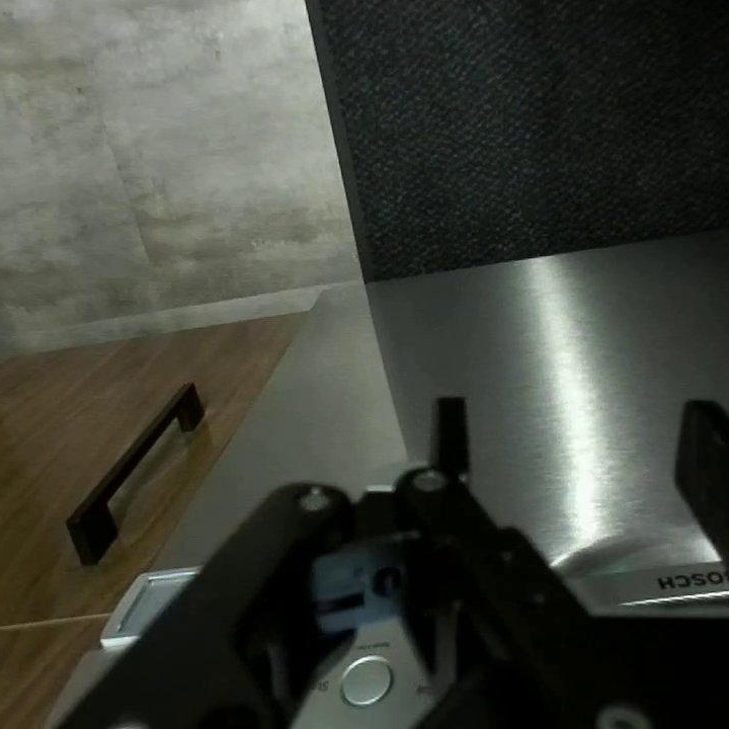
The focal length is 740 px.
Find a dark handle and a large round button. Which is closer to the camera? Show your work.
Dark handle: pixel (91, 524), depth ≈ 47.3 cm
Large round button: pixel (366, 679), depth ≈ 30.1 cm
Compare the depths: 30.1 < 47.3
Closer to the camera: large round button
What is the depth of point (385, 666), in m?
0.305
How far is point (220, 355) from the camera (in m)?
0.833
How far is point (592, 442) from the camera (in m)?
0.474
